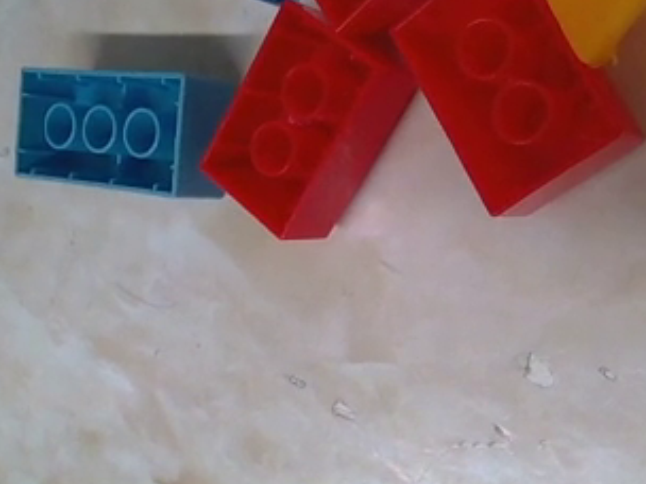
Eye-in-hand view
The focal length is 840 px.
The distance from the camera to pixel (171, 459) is 0.25 m.
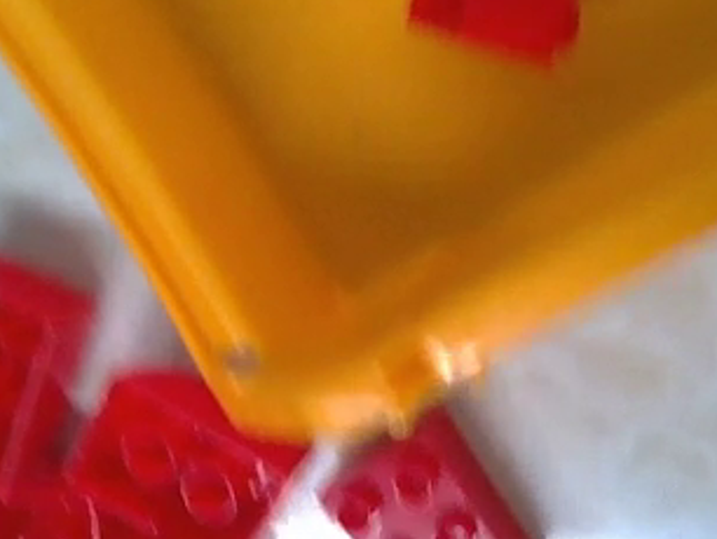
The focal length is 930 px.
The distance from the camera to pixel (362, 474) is 0.21 m.
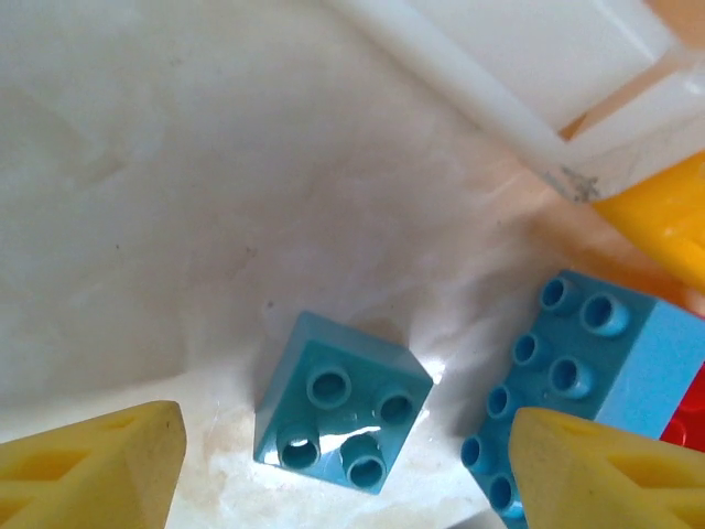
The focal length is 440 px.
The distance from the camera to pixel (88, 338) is 0.10 m.
